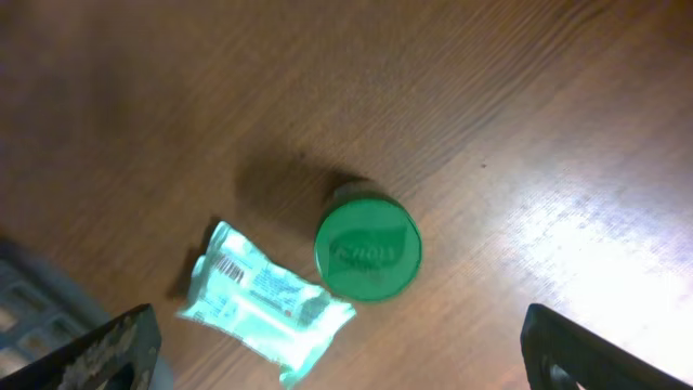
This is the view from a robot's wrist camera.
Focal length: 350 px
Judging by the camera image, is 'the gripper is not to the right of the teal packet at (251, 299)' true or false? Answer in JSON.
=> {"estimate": "false"}
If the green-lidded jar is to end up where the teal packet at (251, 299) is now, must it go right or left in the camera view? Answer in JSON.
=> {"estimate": "left"}
